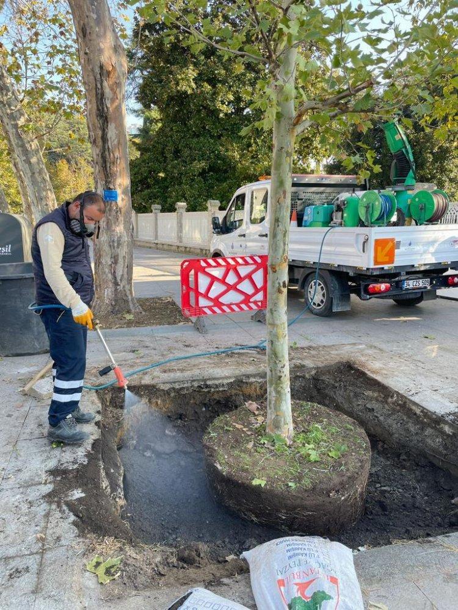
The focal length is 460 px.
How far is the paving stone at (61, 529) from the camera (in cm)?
267.4
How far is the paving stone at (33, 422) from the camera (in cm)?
406.2
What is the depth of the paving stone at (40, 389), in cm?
463.3
